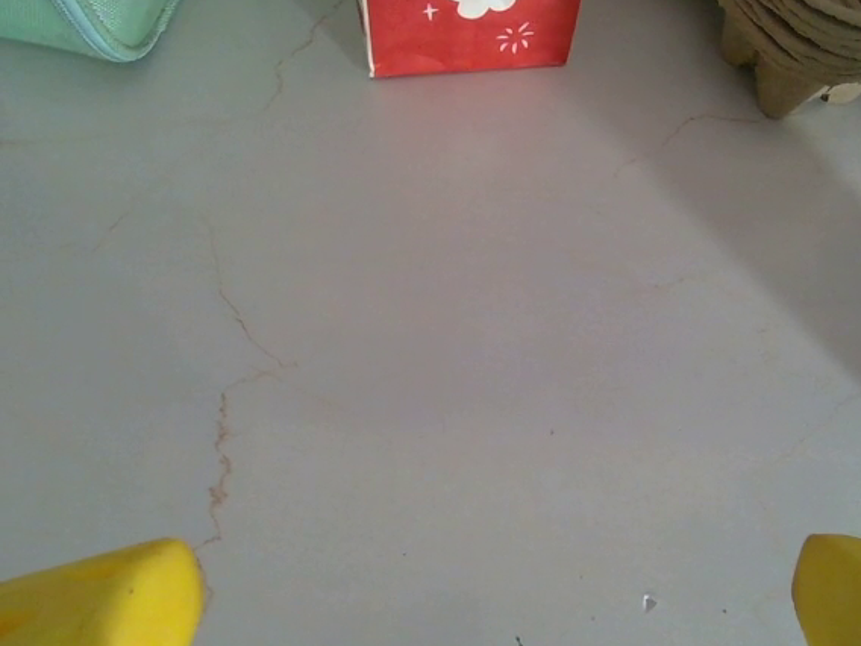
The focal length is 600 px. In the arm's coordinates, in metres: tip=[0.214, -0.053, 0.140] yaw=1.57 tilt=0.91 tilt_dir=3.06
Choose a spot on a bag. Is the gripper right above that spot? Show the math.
Bag: pixel (422, 28)
Going straight down, the gripper lands at: (460, 607)
Offset right in the picture ≈ -0.023 m
Offset up in the picture ≈ 0.259 m
Picture right, in the arm's axes = (cos(yaw), sin(yaw)) = (cos(1.57), sin(1.57)) = (0.001, 1.000)
Picture up, in the arm's axes = (-sin(yaw), cos(yaw)) = (-1.000, 0.001)
Move = offset right * picture right + offset up * picture up = -0.023 * (0.001, 1.000) + 0.259 * (-1.000, 0.001) = (-0.259, -0.023) m
Target = tip + move = (0.214, -0.053) + (-0.259, -0.023) = (-0.045, -0.076) m
Distance to move = sqrt((-0.259)^2 + (-0.023)^2) = 0.260 m
Lined up (within 0.02 m)? 0.260 >= 0.02, so no
